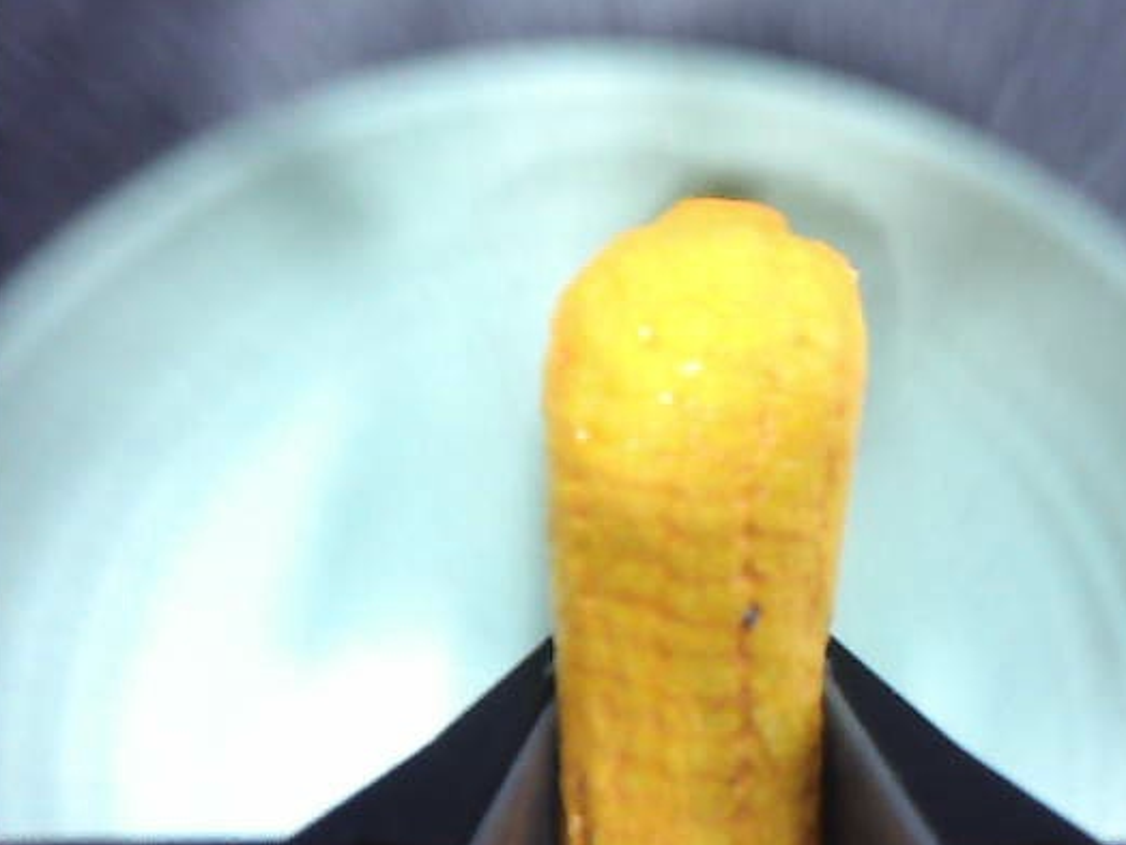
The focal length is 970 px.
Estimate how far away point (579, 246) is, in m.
0.139
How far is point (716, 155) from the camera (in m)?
0.131
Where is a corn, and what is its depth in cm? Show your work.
Pixel: (703, 583)
Edge pixels: (553, 593), (834, 593)
Size in pixels = 834 - 553 = 281 px
Actual size ~ 3.2 cm
Distance from the camera = focal length * actual size / size in pixels = 970 * 3.2 / 281 = 11.0 cm
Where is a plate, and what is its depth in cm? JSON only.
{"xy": [241, 497], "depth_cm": 14.2}
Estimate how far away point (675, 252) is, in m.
0.107
